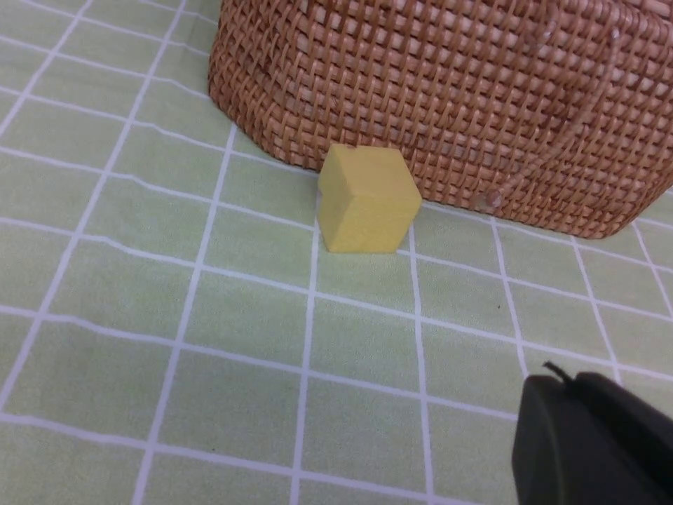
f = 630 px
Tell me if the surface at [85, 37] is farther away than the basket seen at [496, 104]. Yes
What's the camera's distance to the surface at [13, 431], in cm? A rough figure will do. 18
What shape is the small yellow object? Roughly a cube
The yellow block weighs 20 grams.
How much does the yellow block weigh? The yellow block weighs 20 grams.
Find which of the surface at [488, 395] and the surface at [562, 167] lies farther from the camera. surface at [562, 167]
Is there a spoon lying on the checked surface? No, there isn't.
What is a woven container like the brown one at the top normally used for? It is normally used for holding or carrying things.
